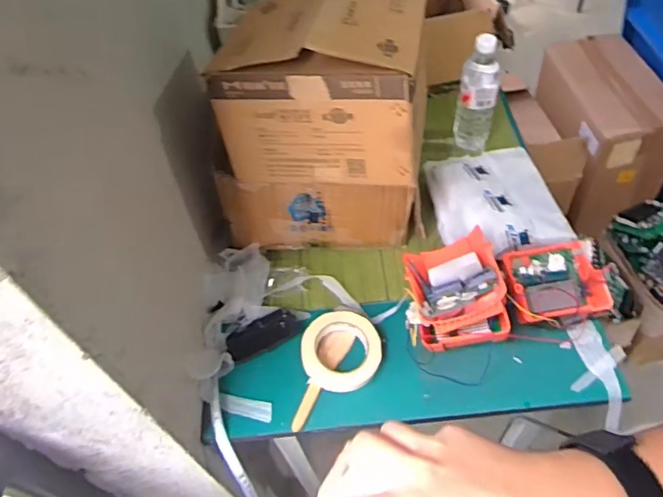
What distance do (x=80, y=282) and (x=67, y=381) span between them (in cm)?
11.0

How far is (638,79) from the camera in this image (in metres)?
1.453

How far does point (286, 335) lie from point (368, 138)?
12.94 inches

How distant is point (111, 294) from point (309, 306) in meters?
0.383

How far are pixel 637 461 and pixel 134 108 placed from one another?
0.603m

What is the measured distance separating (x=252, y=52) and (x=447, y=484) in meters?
0.575

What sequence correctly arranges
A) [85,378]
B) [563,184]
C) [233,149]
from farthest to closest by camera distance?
[563,184] > [233,149] > [85,378]

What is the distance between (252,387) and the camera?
790 millimetres

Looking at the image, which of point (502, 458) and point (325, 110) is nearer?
point (502, 458)

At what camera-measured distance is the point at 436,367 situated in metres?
0.768

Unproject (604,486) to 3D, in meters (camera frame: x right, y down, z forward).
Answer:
(0.147, 0.128, 0.277)

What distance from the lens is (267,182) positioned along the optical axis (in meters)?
0.780

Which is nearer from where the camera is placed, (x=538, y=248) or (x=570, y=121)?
(x=538, y=248)

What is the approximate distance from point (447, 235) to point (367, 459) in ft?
1.996

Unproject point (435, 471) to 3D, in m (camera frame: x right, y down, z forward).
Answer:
(0.058, 0.123, 0.290)

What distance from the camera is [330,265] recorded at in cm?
89.9

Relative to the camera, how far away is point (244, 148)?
0.738 metres

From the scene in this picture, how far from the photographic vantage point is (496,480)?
288mm

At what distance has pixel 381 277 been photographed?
34.42 inches

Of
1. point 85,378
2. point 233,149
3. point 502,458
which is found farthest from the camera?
point 233,149

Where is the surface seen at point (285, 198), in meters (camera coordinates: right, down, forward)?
(-0.070, -0.076, 0.803)

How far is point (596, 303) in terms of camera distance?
76.5 cm

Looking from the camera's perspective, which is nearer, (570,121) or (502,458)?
(502,458)
